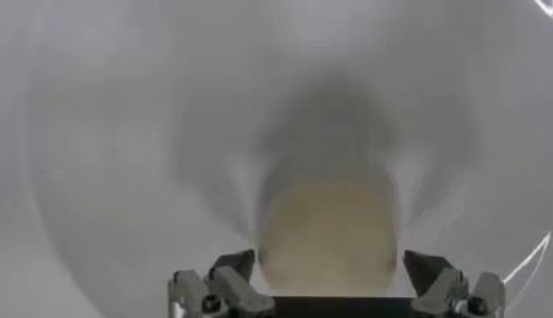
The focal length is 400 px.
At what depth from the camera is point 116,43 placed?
9.34 inches

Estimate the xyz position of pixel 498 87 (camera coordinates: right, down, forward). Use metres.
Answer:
(0.141, -0.045, 0.244)

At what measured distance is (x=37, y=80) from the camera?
23.6cm

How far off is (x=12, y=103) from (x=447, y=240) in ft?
0.91

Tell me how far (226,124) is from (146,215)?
0.232 feet

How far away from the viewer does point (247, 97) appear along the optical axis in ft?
0.80

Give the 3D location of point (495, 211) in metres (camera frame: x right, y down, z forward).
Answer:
(0.143, 0.034, 0.249)

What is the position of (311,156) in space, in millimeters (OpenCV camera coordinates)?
(22, -1, 247)

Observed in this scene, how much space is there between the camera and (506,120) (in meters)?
0.25

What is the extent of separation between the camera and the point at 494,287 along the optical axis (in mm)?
154

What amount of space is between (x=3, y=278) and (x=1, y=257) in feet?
0.04

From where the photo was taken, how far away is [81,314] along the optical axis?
9.82 inches

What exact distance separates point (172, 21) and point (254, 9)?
48mm

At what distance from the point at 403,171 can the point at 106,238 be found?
18.3 cm

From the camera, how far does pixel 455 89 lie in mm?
245

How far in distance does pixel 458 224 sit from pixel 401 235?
39 mm

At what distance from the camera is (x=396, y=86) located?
0.807 ft

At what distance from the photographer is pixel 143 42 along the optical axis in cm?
23.9
